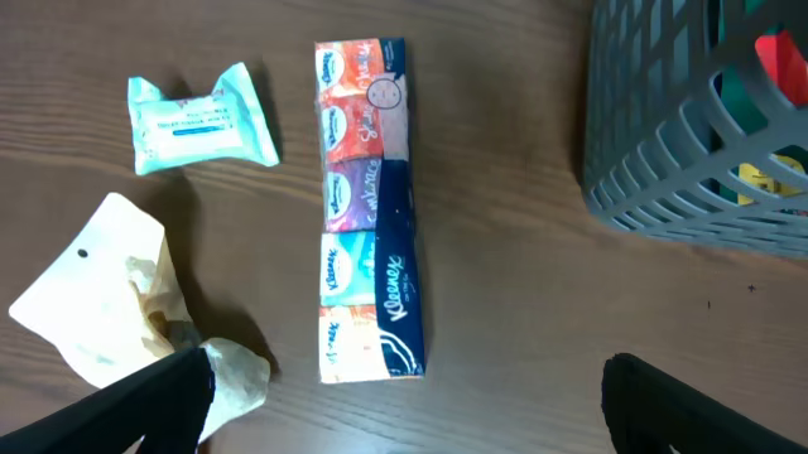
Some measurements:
If the photo were rotated 90 degrees clockwise, which would be further right: the tissue pack or the wipes packet located at (202, 120)? -> the wipes packet
Scanning this image right to left, as in Arabic, would you reach the cream pouch before or after the centre? -> after
If a tool sits on the right side of the cream pouch in the camera's view and pushes it sideways, will the cream pouch move away from the gripper? -> yes
After an up-down flip of the picture, where would the wipes packet located at (202, 120) sit relative to the tissue pack: right or left? -> left
Suppose the right side of the image were blacked out. Would the wipes packet located at (202, 120) be hidden? -> no
